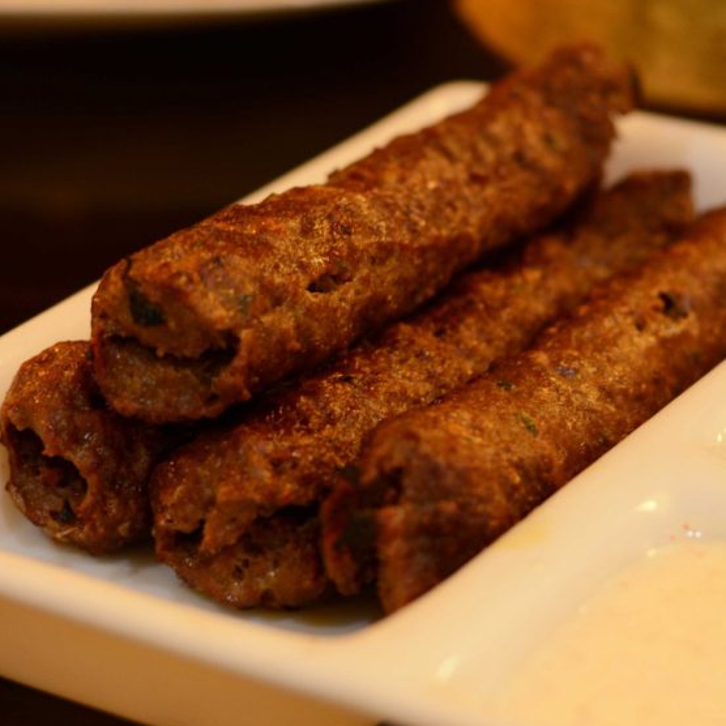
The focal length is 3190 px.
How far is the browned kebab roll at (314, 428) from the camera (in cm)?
49.6
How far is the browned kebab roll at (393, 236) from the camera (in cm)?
51.2
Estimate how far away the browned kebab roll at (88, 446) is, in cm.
50.5
